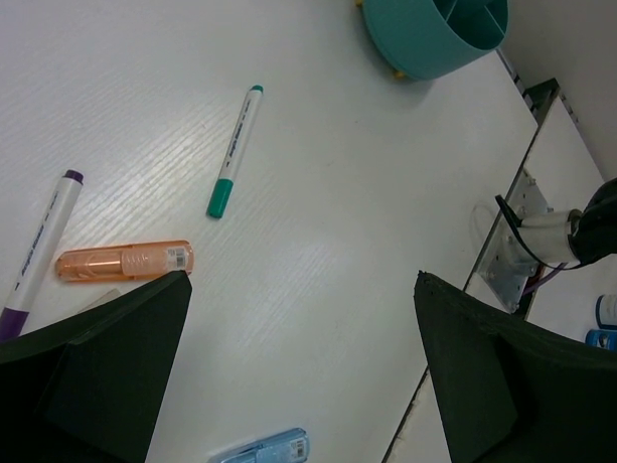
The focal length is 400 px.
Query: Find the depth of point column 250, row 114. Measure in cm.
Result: Approx. 33.4 cm.
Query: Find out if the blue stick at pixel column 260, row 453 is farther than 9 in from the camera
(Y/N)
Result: Y.
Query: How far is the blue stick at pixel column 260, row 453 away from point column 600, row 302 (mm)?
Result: Approx. 643 mm.
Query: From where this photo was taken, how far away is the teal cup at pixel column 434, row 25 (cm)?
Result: Approx. 36.3 cm.
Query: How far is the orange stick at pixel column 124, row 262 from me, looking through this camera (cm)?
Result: Approx. 26.6 cm.
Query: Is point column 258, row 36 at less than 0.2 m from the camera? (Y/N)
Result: N.
